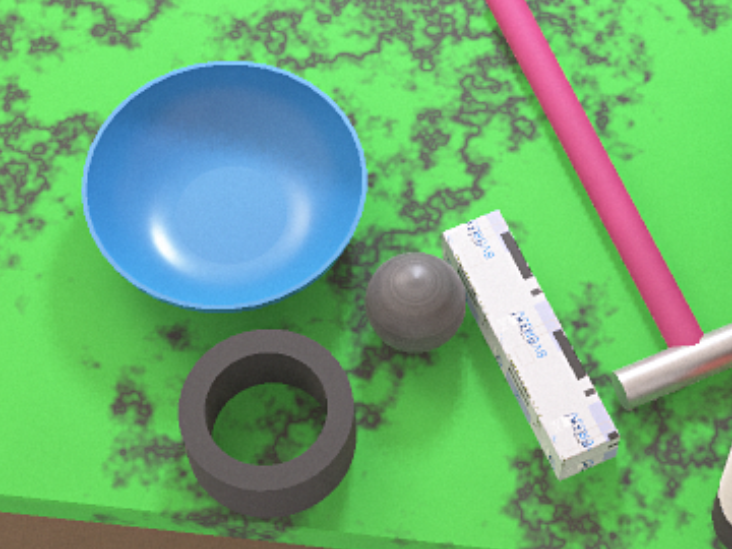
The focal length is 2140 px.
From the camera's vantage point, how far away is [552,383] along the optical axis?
1.34 m

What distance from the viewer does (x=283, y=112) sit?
4.766 feet

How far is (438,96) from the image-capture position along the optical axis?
4.861 feet

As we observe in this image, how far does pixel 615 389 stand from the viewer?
1376 mm

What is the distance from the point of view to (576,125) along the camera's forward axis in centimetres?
143.9

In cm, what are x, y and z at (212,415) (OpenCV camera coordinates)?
(-9.7, 9.0, 136.7)

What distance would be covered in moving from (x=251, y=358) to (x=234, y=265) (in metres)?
0.09

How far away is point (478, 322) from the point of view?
4.582ft

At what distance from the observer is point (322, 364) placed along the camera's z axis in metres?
1.34

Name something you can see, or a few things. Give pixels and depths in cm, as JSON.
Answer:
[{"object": "ball", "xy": [415, 301], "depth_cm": 134.4}]

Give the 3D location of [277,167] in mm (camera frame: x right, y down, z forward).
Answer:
(-59, -72, 1455)

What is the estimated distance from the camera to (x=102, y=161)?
4.674ft
